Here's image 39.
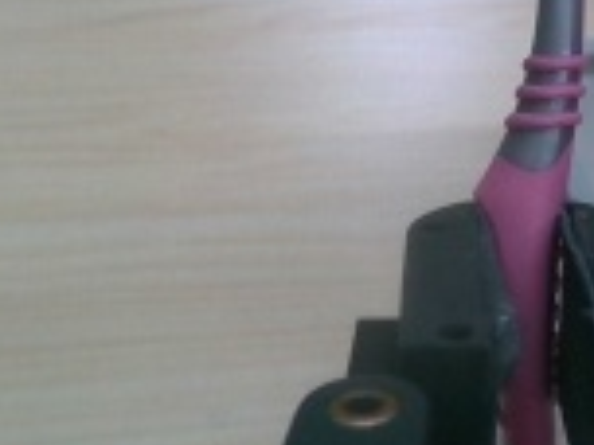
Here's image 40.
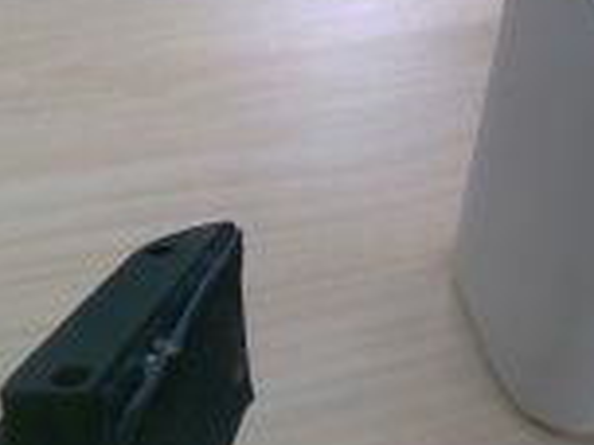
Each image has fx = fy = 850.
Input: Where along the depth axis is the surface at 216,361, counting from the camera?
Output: 9.2 cm
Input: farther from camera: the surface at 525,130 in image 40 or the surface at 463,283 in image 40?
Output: the surface at 463,283 in image 40
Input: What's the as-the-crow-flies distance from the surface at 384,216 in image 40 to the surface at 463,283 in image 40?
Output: 3.5 cm
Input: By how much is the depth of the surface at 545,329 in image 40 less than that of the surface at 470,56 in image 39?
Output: 20.1 cm
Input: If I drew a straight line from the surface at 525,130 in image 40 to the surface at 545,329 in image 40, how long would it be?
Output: 4.4 cm
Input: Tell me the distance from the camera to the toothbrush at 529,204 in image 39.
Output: 10.6 cm
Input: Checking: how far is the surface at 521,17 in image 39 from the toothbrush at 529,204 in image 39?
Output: 31.7 cm
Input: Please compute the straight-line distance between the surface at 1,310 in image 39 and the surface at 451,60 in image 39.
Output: 20.9 cm
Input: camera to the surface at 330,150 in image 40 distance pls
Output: 25.0 cm
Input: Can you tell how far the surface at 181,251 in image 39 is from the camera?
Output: 29.1 cm
